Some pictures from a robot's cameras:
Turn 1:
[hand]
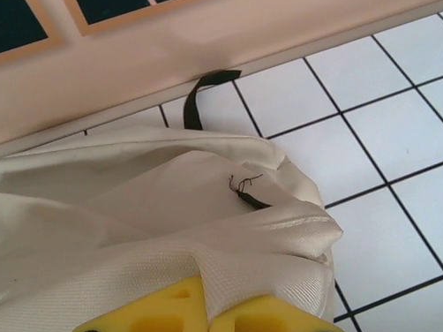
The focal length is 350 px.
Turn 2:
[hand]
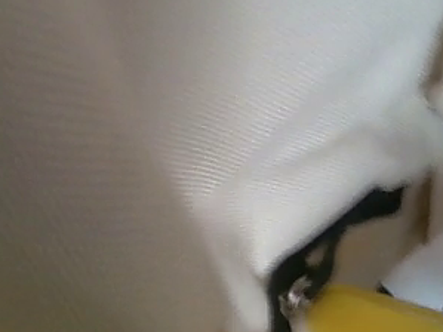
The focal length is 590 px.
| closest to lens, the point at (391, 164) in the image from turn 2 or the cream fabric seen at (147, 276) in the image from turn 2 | the cream fabric seen at (147, 276) in the image from turn 2 |
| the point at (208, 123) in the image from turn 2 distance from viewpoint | 13 cm |
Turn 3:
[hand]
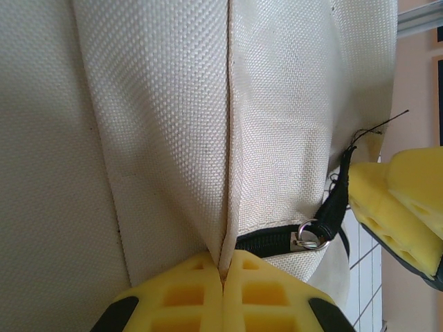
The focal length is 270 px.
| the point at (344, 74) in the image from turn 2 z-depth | 16 cm |
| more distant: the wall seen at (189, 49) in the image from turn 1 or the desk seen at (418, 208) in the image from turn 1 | the wall |
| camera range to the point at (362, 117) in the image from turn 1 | 42 cm |
